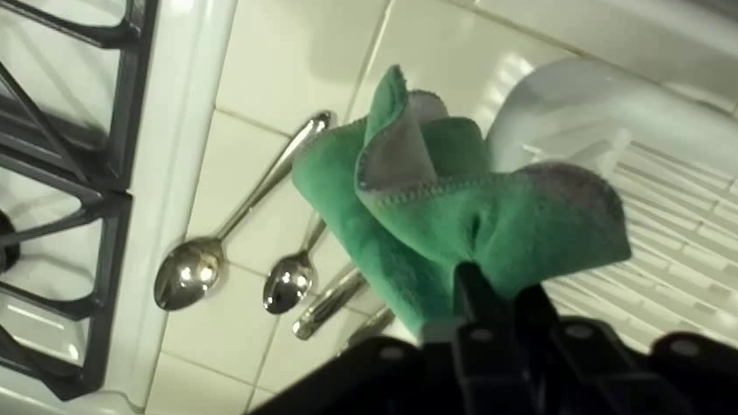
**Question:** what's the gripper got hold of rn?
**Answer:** a green cloth

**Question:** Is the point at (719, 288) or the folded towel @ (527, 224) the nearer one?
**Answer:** The folded towel @ (527, 224).

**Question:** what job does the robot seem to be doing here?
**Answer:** moving a cloth over the counter

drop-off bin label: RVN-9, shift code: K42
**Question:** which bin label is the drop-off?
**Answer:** RVN-9

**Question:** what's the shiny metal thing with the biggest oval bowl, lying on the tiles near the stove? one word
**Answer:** spoon

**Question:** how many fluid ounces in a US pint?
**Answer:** There are 16 US fluid ounces in a US pint.

